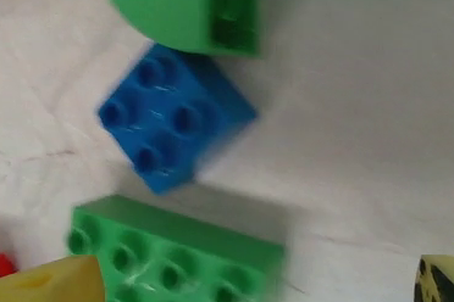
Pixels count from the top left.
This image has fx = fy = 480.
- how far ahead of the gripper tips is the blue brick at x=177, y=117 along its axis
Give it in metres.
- 0.041 m
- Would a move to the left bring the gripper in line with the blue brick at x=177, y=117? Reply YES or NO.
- YES
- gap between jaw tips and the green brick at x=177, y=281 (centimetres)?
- 4.4 cm
